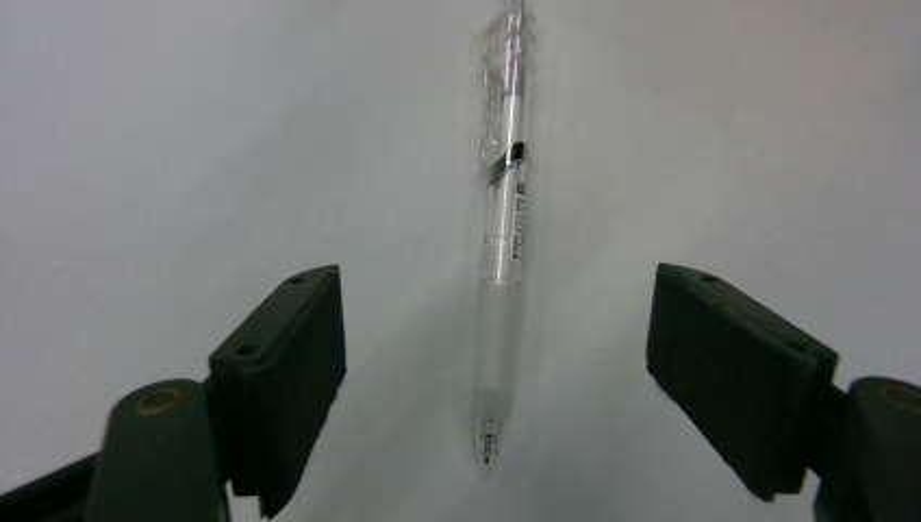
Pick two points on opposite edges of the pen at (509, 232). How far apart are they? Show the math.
Physical size ~ 1.1 cm
Edge pixels: (486, 232), (523, 233)
Apparent size = sqrt((523 - 486)**2 + (233 - 232)**2) = 37 px
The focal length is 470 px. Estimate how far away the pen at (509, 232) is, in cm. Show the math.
Distance from the camera = focal length * physical size / apparent size = 470 * 1.1 / 37 = 14.0 cm
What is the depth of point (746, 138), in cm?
15.0
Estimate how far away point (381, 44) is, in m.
0.16
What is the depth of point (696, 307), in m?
0.09
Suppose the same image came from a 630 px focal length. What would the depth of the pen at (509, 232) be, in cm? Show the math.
Distance from the camera = focal length * physical size / apparent size = 630 * 1.1 / 37 = 18.7 cm
